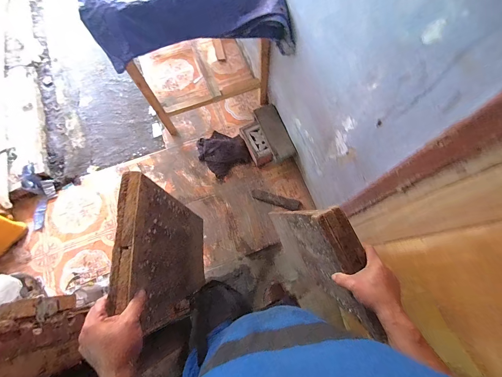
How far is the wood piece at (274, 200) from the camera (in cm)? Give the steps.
Endpoints: (251, 193), (303, 208)
Actual size ≈ 32.6 cm
Apparent size = √((303 - 251)² + (208 - 193)²) = 54 px
Focal length ≈ 250 px
Depth = focal length · actual size / apparent size = 250 · 32.6 / 54 = 150.9 cm
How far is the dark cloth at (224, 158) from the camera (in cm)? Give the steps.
Endpoints: (200, 161), (240, 135)
Actual size ≈ 31.0 cm
Apparent size = √((240 - 200)² + (161 - 135)²) = 48 px
Depth = focal length · actual size / apparent size = 250 · 31.0 / 48 = 161.5 cm
